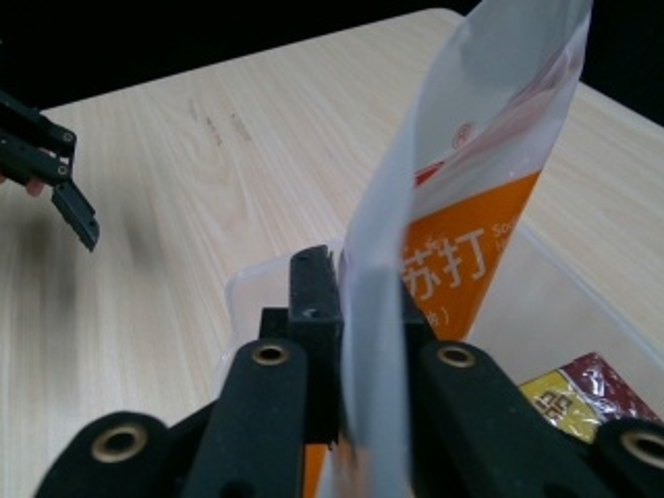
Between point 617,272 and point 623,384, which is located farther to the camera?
point 617,272

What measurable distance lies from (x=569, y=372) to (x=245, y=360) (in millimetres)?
87

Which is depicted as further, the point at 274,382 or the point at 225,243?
the point at 225,243

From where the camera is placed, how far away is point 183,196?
358 mm

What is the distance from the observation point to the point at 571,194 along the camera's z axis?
0.345 meters

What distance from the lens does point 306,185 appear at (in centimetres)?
36.2

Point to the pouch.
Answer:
[463,208]

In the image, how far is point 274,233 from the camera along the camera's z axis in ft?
1.071

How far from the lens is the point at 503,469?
0.050 metres

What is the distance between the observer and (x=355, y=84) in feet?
1.524

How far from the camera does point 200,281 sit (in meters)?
0.299

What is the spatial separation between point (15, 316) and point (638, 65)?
1.414 m

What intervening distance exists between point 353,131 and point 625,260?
228 mm

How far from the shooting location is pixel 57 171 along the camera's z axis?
0.814 feet

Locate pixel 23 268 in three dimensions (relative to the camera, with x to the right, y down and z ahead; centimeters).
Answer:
(-22.6, 1.4, 31.0)

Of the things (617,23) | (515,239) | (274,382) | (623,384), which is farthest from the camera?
(617,23)

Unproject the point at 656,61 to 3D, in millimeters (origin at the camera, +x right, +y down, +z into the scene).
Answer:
(771, -449, 1144)

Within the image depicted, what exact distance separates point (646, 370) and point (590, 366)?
60 mm
